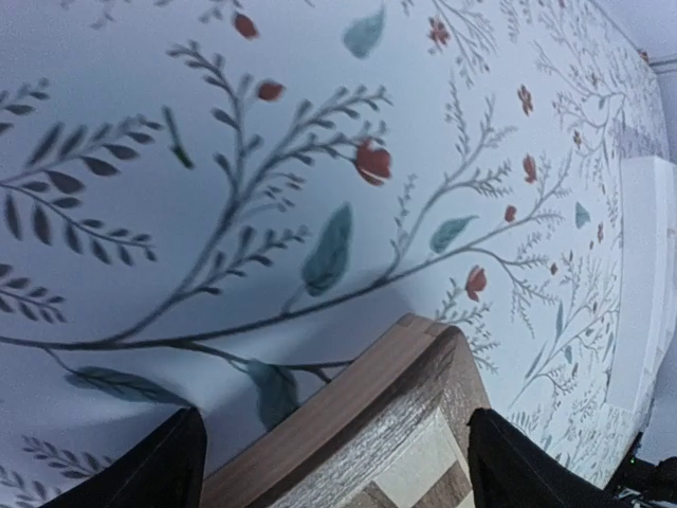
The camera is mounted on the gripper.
Which is closer to where the photo was taken from, point (469, 147) or point (603, 287)?
[A] point (603, 287)
[B] point (469, 147)
B
How big is the depth gap between point (438, 67) and point (234, 83)?
[A] 15 mm
[B] 24 mm
[C] 39 mm
[D] 63 mm
C
Does point (174, 148) lie beyond 190 mm of the camera?
[A] No
[B] Yes
A
What's the distance from my viewpoint to point (89, 332)?
[A] 81 mm
[B] 54 mm
A
Please estimate how far point (469, 147) lies from point (89, 332).
[A] 234 mm
[B] 157 mm
B
